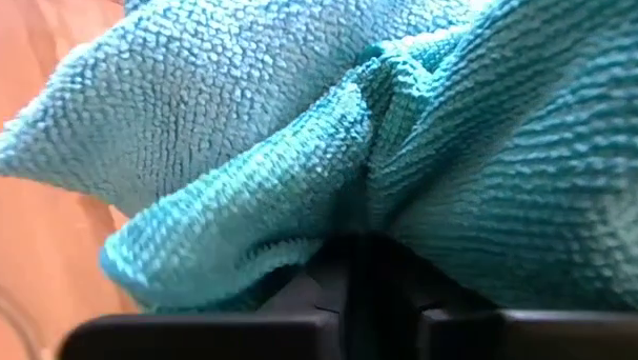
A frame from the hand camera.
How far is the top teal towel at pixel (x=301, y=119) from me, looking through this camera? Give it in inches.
Approx. 3.5 in
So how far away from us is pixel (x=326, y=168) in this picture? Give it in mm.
Approx. 81 mm
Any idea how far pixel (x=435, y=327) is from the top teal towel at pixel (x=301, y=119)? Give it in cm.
Approx. 5.8 cm
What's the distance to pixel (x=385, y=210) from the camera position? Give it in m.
Approx. 0.088 m
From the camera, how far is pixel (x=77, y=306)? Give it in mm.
Approx. 158 mm
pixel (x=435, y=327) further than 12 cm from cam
Nope
